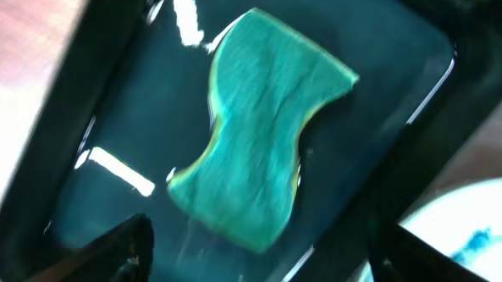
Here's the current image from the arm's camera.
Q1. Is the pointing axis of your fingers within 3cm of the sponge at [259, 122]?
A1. yes

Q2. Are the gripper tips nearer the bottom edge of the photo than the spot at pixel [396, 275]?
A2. No.

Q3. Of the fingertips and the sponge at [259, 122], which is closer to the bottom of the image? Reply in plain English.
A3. The fingertips are nearer the bottom of the image than the sponge at [259, 122].

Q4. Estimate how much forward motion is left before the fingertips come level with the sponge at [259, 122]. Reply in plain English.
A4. In the pointing direction, the distance still to close between the jaws and the sponge at [259, 122] is 5.8cm.

